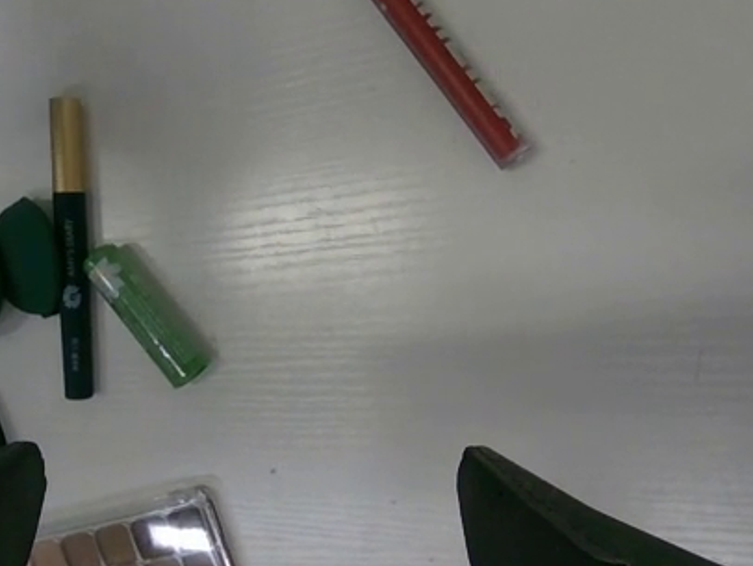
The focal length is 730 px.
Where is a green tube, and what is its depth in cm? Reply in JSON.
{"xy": [151, 316], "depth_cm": 30.4}
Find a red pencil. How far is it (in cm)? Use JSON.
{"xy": [431, 43], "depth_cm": 25.3}
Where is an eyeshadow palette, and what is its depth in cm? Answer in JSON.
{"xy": [132, 565], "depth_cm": 34.4}
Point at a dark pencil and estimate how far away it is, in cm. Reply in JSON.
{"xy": [69, 262], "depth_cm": 31.6}
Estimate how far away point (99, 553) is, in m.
0.35
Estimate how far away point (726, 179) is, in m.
0.24
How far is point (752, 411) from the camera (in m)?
0.25
